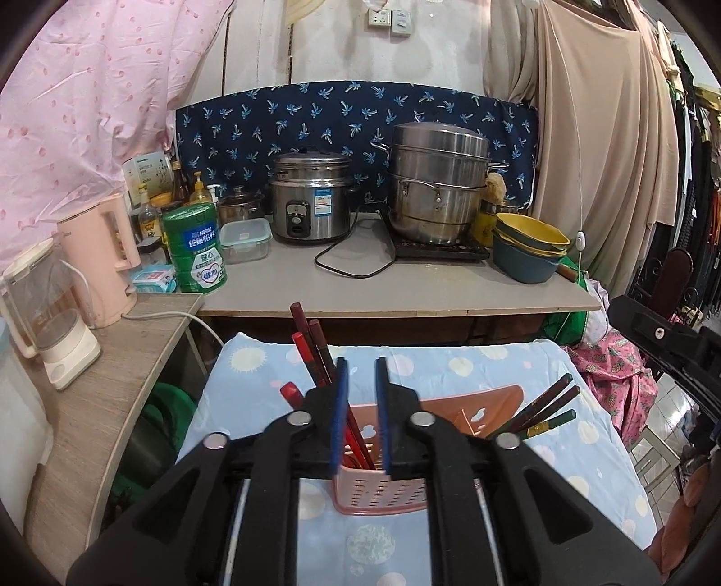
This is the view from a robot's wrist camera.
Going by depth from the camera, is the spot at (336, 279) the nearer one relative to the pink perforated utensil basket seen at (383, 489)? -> Nope
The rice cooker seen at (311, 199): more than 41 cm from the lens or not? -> Yep
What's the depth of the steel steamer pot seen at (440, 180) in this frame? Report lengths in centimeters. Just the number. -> 62.4
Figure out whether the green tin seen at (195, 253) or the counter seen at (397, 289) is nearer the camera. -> green tin
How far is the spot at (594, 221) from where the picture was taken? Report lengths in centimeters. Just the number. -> 88.2
